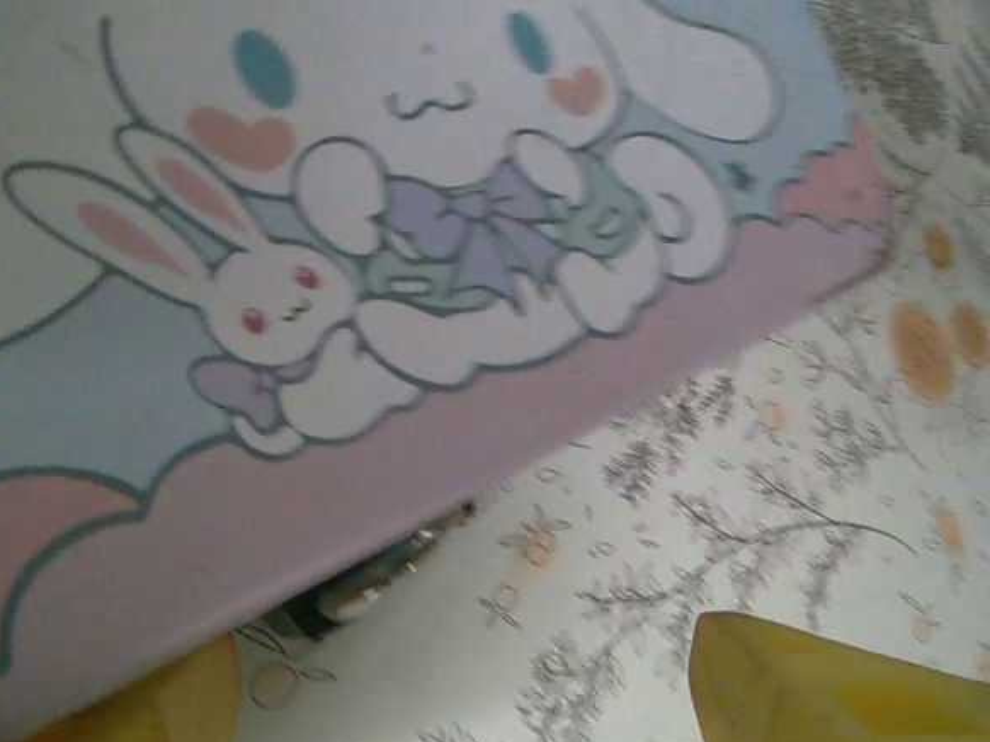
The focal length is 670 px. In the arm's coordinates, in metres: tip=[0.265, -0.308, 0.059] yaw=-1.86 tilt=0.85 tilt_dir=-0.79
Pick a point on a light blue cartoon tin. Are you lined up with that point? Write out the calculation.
Light blue cartoon tin: at (412, 256)
Where the gripper would land if lowered vertically: (356, 635)
Gap right in the image ≈ -0.021 m (measured parallel to the ground, though from here the point appears right of the landing spot)
Gap up in the image ≈ 0.043 m
Image right, in the arm's axes = (cos(yaw), sin(yaw)) = (cos(-1.86), sin(-1.86)) = (-0.285, -0.958)
Image up, in the arm's axes = (-sin(yaw), cos(yaw)) = (0.958, -0.285)
Move = gap right × image right + gap up × image up = -0.021 × (-0.285, -0.958) + 0.043 × (0.958, -0.285) = (0.047, 0.008) m
New position = tip + move = (0.265, -0.308) + (0.047, 0.008) = (0.312, -0.300) m
Distance to move = √(0.047² + 0.008²) = 0.048 m
Lined up (within 0.02 m)? 0.048 ≥ 0.02, so no
